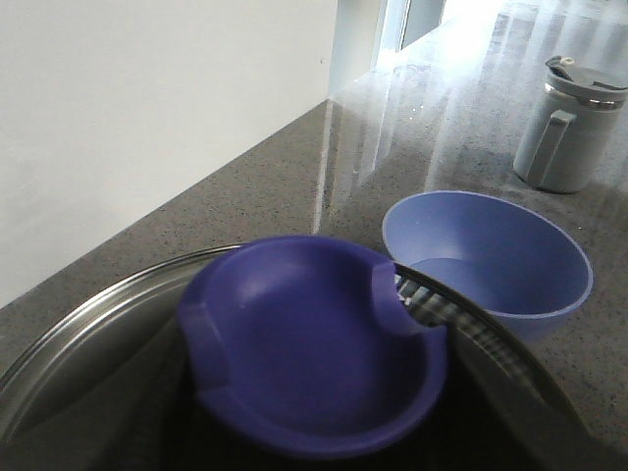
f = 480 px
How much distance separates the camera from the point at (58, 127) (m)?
0.337
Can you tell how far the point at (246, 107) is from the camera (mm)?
546
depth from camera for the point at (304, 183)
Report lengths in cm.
52.7
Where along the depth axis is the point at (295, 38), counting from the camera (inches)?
23.4
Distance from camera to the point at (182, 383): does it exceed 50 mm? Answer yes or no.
Yes.
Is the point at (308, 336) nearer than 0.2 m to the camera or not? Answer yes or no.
Yes.
